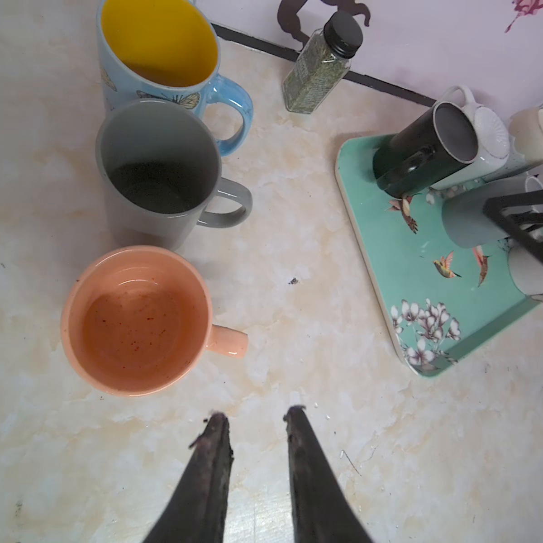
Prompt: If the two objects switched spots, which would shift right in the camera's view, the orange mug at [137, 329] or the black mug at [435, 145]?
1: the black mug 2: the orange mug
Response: 2: the orange mug

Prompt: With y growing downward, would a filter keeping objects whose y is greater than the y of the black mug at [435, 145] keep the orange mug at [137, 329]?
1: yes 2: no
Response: 1: yes

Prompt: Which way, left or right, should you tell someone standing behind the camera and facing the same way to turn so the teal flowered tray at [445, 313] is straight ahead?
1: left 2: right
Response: 2: right

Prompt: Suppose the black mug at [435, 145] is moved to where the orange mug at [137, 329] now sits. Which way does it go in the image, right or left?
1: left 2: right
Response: 1: left

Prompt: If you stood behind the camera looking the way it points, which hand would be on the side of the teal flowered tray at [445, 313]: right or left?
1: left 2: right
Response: 2: right

